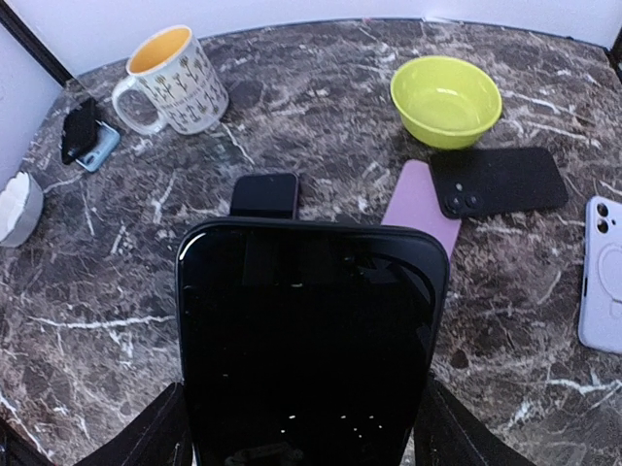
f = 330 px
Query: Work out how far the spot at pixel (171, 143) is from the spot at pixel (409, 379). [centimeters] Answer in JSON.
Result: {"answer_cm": 41.9}
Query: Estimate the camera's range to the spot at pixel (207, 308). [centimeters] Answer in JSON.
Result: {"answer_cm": 8.6}
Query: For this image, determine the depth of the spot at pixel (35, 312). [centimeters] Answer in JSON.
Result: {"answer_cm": 36.7}
